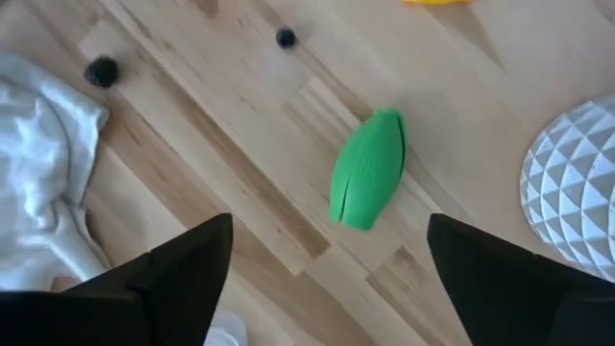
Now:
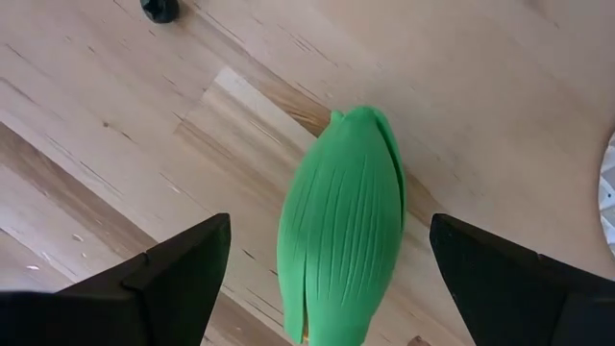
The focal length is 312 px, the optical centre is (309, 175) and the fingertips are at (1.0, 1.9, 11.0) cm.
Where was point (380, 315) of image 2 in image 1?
[380, 229]
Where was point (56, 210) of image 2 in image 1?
[207, 145]
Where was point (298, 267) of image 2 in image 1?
[344, 181]
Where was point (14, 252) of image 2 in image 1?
[184, 171]
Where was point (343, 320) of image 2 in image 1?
[362, 209]
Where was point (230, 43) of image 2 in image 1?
[319, 63]
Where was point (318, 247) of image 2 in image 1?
[356, 173]
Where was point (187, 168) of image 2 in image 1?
[285, 130]
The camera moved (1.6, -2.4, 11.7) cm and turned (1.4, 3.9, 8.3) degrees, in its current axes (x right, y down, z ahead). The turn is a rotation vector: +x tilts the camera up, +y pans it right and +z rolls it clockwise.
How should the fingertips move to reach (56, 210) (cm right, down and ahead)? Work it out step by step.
Match in image 1: (207, 145)
Lens distortion: small
With the camera's turn undone = (207, 145) rotated by (-1.4, -3.9, -8.3) degrees = (180, 169)
Shift in x = 180 - 56 = 124 px
Pixels from centre = 180 - 309 = -129 px
Depth = (focal length * move right - pixels from centre * move ahead) / shift = (312 * 1.6 - (-129) * 11.7) / 124 = (499.2 - (-1509.3)) / 124 = 2008.5 / 124 = 16.2 cm
Right of the camera ~ -13.3 cm
Down from the camera ~ 1.8 cm
From the fingertips = (right, down, depth) - fingertips = (-13.3, 1.8, 16.2) - (1.0, 1.9, 11.0) = (-14.3, -0.1, 5.2) cm
Would closing now pinch that exact spot? no
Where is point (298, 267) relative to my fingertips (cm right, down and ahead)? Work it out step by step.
Match in image 1: (344, 181)
Lens distortion: small
With the camera's turn undone = (344, 181) rotated by (-1.4, -3.9, -8.3) degrees = (324, 185)
Shift in y = 185 - 267 = -82 px
Pixels from centre = 185 - 175 = 10 px
Depth = (focal length * move down - pixels from centre * move ahead) / shift = (312 * (-2.4) - 10 * 11.7) / (-82) = (-748.8 - 117) / (-82) = -865.8 / (-82) = 10.6 cm
Right of the camera = (x - centre x) * depth / focal length = (298 - 309) * 10.6 / 312 = -0.4 cm
Down from the camera = (y - centre y) * depth / focal length = (267 - 175) * 10.6 / 312 = 3.1 cm
From the fingertips = (right, down, depth) - fingertips = (-0.4, 3.1, 10.6) - (1.0, 1.9, 11.0) = (-1.4, 1.2, -0.4) cm
Would closing now pinch that exact spot? maybe
